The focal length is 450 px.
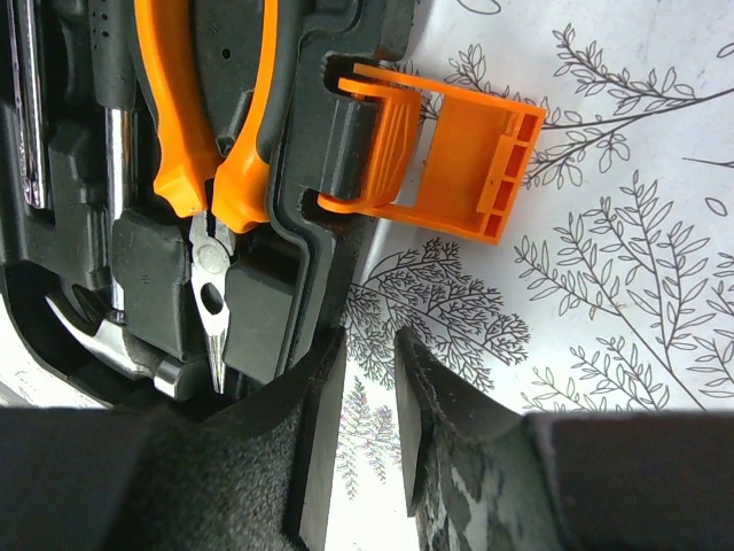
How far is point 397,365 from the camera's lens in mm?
132

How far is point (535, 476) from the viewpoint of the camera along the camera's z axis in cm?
3.2

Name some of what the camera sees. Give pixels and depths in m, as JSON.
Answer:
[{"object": "pliers", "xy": [170, 126], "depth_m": 0.128}, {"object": "latch", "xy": [430, 144], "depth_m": 0.122}]

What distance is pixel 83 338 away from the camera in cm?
18.6

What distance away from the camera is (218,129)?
0.130 metres

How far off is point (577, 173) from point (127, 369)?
177 mm

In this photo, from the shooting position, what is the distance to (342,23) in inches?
3.73

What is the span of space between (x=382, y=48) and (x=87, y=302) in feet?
0.522

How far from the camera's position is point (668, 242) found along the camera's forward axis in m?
0.111

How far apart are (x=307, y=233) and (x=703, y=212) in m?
0.096

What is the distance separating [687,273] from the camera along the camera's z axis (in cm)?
11.2

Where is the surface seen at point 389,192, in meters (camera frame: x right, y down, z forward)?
(0.005, -0.024, 0.120)

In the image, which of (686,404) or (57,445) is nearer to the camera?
(57,445)

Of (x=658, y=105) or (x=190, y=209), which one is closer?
(x=658, y=105)

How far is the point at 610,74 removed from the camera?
0.344 ft

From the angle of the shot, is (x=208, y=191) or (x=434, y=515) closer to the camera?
(x=434, y=515)

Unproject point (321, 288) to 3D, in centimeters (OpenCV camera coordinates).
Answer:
(-1.3, 0.2, 12.0)

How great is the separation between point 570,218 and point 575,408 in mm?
58
